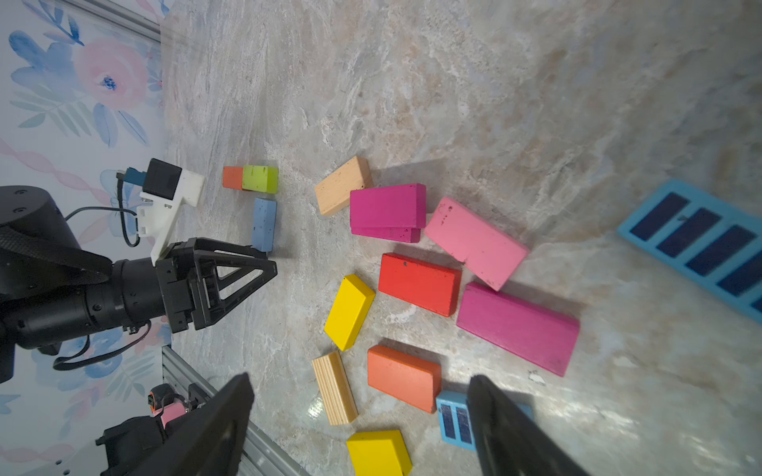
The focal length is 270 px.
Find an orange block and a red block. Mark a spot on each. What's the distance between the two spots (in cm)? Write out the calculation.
Orange block: at (408, 377), depth ≈ 20.6 cm
Red block: at (422, 283), depth ≈ 19.7 cm
Gap across the image ≈ 7.0 cm
Depth gap = 20.6 − 19.7 = 0.9 cm
Total distance = √(gap across the image² + depth gap²) = √(7.0² + 0.9²) = 7.1 cm
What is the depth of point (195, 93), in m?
0.492
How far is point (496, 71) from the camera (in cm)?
17.5
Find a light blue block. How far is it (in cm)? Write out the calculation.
Position in the image: (263, 232)
Edge pixels: (261, 250), (266, 199)
Size in pixels = √((266 − 261)² + (250 − 199)²) = 51 px
Physical size ≈ 6.0 cm
Depth = focal length × physical size ÷ size in pixels = 270 × 6.0 ÷ 51 = 31.8 cm
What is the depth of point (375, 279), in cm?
24.3
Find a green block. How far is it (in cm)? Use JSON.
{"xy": [260, 177], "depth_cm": 33.1}
